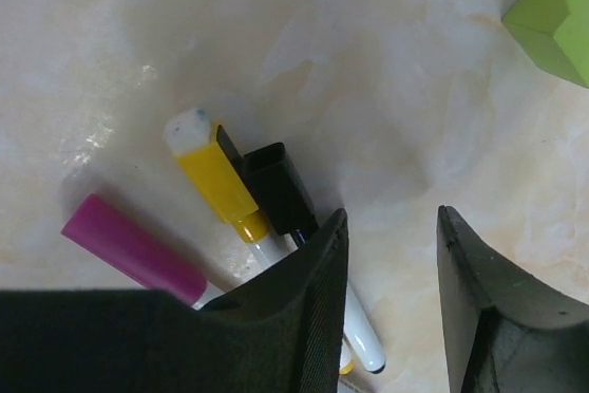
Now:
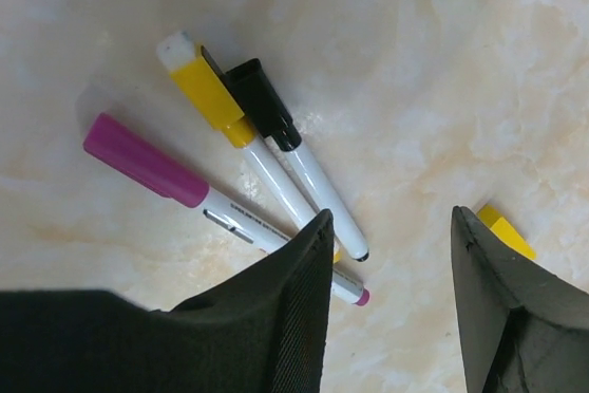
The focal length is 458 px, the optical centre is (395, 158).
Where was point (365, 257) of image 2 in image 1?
[381, 369]
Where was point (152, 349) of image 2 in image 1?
on the gripper
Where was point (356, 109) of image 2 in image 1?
[388, 203]
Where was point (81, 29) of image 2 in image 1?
[79, 99]
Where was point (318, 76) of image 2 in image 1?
[348, 165]
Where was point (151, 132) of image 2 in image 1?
[147, 217]
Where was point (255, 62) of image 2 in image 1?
[279, 147]
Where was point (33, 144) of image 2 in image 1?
[8, 223]
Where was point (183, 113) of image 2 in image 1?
[186, 198]
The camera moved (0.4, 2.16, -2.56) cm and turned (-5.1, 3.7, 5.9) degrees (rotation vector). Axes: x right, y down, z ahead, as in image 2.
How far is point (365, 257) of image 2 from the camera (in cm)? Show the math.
Same point in image 1: (381, 369)
Lens distortion: small
Without the rotation = (381, 369) rotated by (5.1, -3.7, -5.9) degrees = (371, 324)
Parallax in y = 324 - 257 = 67 px
Pixels from centre = 324 - 158 = 166 px
Depth = (focal length * move down - pixels from centre * move ahead) / parallax = (458 * 2.16 - 166 * (-2.56)) / 67 = (989.28 - (-424.96)) / 67 = 1414.24 / 67 = 21.1 cm
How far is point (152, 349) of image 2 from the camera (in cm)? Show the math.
Same point in image 1: it moves with the camera, so can't triangulate
Depth by eye: about 3.8 cm
